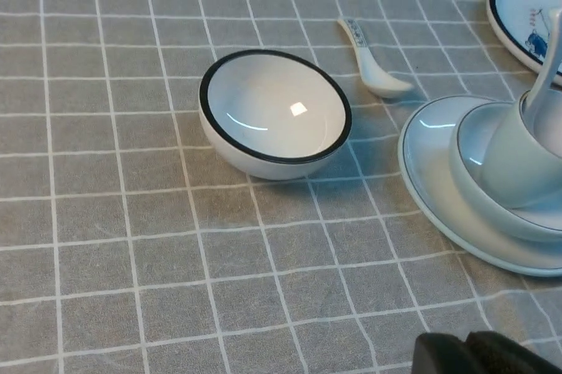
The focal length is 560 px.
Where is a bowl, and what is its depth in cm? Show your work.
Pixel: (275, 113)
Edges: (200, 114), (350, 114)
Apparent size = 350 - 200 = 150 px
Actual size ≈ 11.3 cm
Distance from the camera = focal length * actual size / apparent size = 560 * 11.3 / 150 = 42.2 cm
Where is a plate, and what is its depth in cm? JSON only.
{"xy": [556, 258], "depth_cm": 43.0}
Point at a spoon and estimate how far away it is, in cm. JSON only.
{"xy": [383, 85], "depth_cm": 50.9}
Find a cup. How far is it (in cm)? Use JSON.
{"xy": [542, 155], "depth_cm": 39.2}
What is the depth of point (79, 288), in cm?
36.3
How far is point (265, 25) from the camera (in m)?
0.54
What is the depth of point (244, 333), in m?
0.37
